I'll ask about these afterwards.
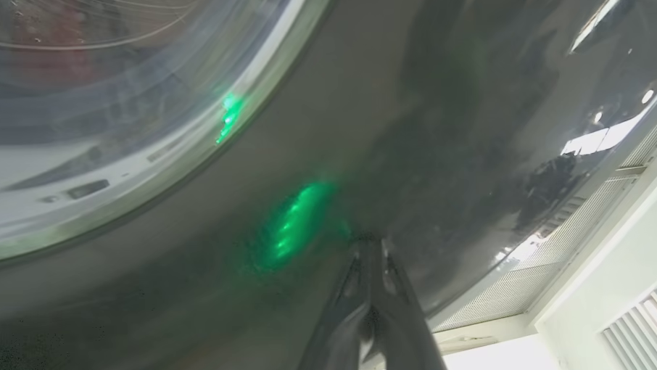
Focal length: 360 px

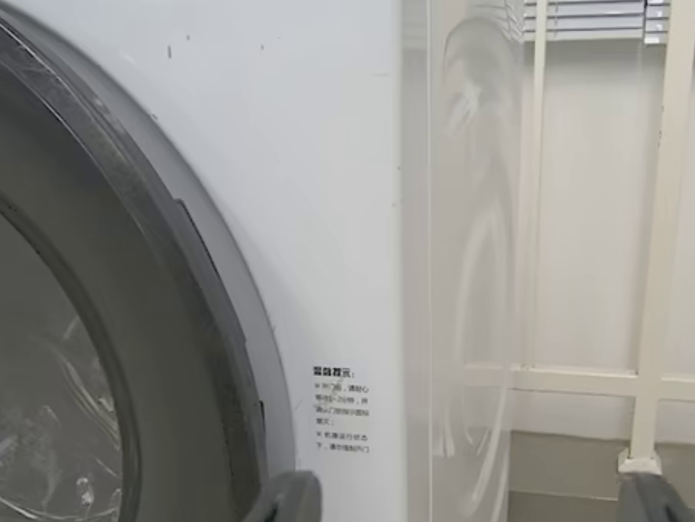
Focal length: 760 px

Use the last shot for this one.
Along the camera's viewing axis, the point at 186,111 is 38cm out.
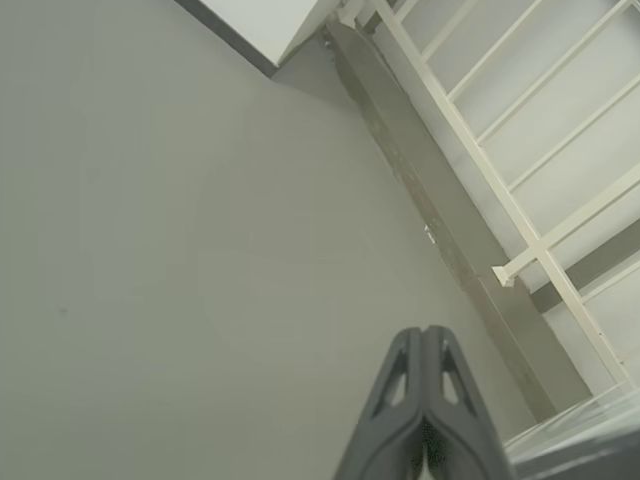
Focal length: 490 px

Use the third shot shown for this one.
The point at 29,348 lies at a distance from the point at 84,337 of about 6cm.
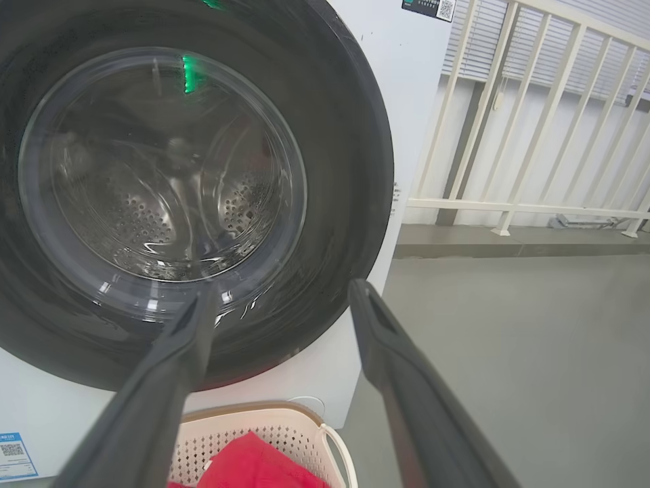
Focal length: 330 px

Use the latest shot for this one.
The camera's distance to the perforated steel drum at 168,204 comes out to 37cm.
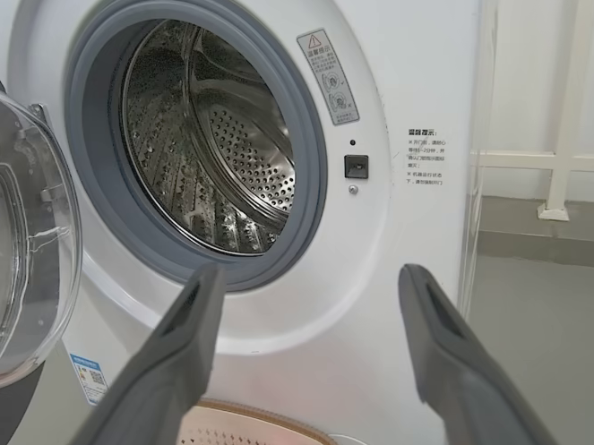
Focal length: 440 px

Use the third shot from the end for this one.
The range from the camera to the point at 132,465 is 63cm.
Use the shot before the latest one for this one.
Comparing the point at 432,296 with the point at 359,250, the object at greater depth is the point at 432,296.
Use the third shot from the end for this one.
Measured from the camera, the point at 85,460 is 60cm away.
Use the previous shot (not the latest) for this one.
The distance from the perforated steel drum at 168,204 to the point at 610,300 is 159cm.
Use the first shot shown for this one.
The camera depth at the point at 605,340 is 190cm.
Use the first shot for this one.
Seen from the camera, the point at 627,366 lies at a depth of 176cm.
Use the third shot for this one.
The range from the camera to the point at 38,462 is 57cm.
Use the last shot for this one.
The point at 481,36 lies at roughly 31cm from the camera.
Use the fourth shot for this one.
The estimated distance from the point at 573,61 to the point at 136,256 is 174cm.
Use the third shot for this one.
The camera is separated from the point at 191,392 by 72cm.
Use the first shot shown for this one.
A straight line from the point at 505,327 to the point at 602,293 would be 78cm long.
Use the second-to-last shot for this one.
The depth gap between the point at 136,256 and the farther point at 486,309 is 78cm.
